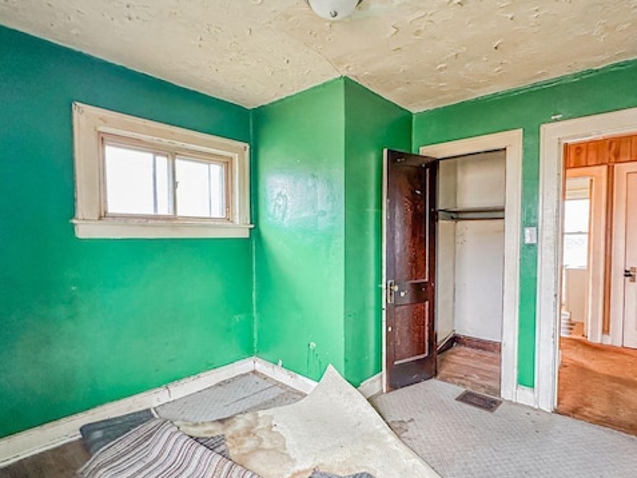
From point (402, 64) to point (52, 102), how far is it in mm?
2213

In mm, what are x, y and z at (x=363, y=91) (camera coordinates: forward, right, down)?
(2668, 361, -1149)

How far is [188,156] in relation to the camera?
2821mm

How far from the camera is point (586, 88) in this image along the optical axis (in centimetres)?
232

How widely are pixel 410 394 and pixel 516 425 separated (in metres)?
0.76

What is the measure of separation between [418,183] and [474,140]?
1.85ft

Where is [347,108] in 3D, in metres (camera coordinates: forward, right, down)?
(2.52, 0.22, -0.96)

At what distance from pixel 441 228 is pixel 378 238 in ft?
4.29

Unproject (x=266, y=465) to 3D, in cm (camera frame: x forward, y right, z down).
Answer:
(178, -28, 124)

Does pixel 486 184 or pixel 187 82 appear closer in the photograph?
pixel 187 82

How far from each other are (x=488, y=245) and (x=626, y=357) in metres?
1.81

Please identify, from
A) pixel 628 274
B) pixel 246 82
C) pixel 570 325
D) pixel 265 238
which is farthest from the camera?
pixel 570 325

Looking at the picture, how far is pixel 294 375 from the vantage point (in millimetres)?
2816

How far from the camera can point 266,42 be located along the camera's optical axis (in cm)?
208

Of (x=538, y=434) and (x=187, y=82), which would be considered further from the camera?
(x=187, y=82)

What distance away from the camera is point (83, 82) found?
223 cm

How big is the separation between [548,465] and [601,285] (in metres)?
3.02

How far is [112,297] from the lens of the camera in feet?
7.68

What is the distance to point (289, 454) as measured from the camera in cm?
187

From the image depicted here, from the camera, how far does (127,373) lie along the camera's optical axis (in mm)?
2390

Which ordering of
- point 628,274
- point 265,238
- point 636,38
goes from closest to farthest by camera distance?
point 636,38 < point 265,238 < point 628,274

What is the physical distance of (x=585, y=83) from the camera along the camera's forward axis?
2328 millimetres
